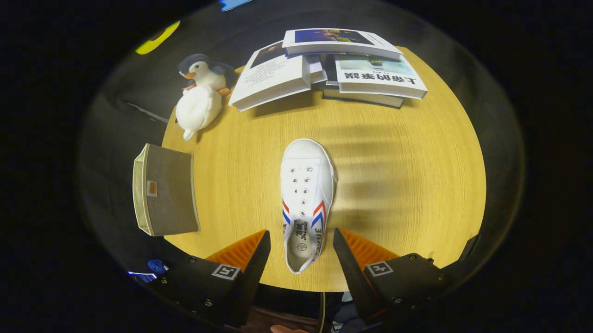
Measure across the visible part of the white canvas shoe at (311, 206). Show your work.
True size: about 7.4 cm
Edges: (282, 206), (331, 206)
Size in the image = 331 - 282 = 49 px
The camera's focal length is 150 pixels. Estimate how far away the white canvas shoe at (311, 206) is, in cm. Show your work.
Distance = focal length * true size / size in the image = 150 * 7.4 / 49 = 22.7 cm
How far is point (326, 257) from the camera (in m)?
0.22
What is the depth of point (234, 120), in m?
0.36
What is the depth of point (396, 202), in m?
0.21
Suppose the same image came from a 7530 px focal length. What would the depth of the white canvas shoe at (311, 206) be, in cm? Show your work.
Distance = focal length * true size / size in the image = 7530 * 7.4 / 49 = 1137.2 cm
